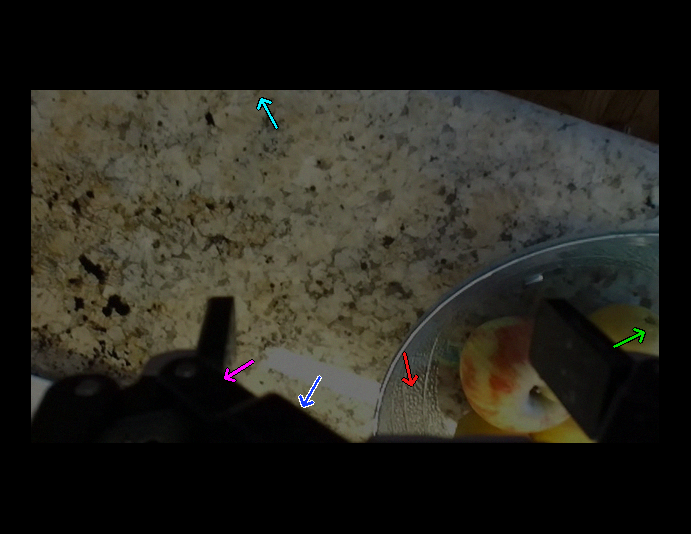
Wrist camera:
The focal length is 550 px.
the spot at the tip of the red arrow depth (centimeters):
42.0
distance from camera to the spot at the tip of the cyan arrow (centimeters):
41.0
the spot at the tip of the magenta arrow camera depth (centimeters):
11.0
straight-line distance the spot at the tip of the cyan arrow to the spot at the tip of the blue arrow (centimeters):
27.5
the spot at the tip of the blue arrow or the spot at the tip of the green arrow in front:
spot at the tip of the green arrow
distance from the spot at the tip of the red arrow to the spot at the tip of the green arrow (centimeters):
15.8
